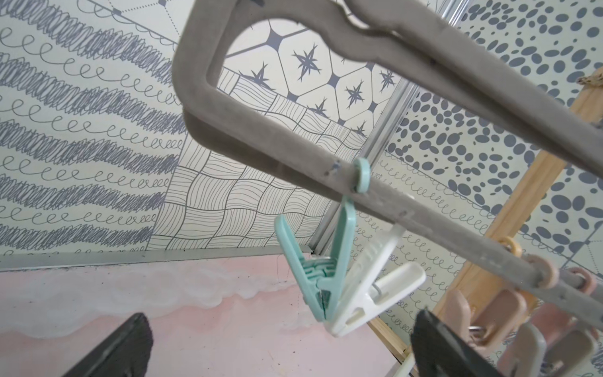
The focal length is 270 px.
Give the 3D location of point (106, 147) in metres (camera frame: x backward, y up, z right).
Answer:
(-0.286, 0.044, -0.222)

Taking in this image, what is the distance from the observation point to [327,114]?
0.480 meters

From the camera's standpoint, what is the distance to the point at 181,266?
1.243ft

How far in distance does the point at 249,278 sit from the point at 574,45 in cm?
58.7

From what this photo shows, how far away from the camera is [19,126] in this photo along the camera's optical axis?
231 millimetres

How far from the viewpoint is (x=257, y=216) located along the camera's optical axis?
1.640ft

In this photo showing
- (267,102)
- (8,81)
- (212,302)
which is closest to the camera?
(8,81)

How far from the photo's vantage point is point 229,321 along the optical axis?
34.7 centimetres

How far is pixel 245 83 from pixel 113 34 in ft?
0.503

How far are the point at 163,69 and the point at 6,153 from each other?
6.61 inches

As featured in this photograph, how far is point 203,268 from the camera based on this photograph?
0.400 metres

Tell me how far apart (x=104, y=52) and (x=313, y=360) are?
416 mm

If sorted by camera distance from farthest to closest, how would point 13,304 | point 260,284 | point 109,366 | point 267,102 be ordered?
point 260,284 → point 267,102 → point 13,304 → point 109,366

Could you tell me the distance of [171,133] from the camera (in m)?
0.323

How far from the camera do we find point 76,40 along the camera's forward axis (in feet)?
0.741

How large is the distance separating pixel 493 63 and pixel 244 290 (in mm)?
391

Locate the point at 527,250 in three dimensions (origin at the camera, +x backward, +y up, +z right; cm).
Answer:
(-43.1, -8.5, 33.4)

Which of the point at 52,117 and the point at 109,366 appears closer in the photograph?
the point at 109,366

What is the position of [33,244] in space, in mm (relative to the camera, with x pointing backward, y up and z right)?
(-292, -61, -314)

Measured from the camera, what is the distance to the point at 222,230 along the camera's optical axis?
46.3cm

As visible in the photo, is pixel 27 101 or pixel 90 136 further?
pixel 90 136

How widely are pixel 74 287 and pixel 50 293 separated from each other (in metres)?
0.021

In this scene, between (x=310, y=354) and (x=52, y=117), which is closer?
(x=52, y=117)
